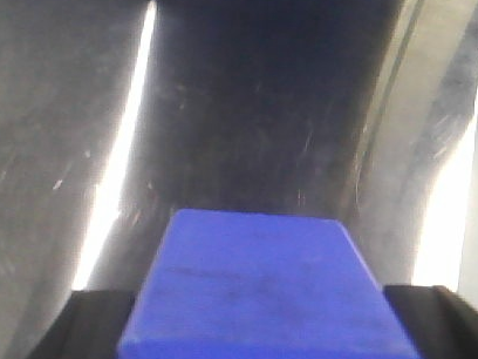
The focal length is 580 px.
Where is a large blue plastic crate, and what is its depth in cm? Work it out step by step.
Location: (267, 356)
Edge pixels: (121, 340), (409, 340)
Size in pixels = 409 - 121 = 288 px
True size ≈ 3.9 cm
Distance from the camera = focal length · true size / size in pixels = 580 · 3.9 / 288 = 7.9 cm
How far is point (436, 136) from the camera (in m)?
0.354
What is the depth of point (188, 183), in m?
0.332
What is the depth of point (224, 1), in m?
0.390
